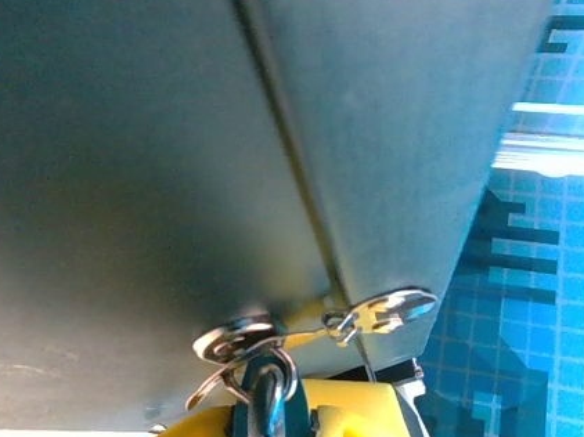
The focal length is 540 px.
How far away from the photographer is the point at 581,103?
0.71 m

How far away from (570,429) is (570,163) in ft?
1.18

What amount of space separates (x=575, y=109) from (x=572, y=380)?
1.144ft

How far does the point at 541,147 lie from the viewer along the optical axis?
78.1 cm

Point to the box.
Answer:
(75, 122)

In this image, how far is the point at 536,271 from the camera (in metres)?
0.74

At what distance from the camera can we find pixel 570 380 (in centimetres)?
67.4

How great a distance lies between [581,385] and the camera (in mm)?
670

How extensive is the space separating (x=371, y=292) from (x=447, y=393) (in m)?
0.66

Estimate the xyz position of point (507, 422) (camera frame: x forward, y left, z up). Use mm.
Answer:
(666, -267, -254)

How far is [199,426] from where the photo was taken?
82 mm

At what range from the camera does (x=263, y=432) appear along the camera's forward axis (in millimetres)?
70

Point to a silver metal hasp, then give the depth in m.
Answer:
[241,336], 0.085 m

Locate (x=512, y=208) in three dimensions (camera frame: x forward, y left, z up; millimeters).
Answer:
(781, -314, 14)

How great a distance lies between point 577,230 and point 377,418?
2.384 feet

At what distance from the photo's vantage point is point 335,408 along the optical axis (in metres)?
0.09
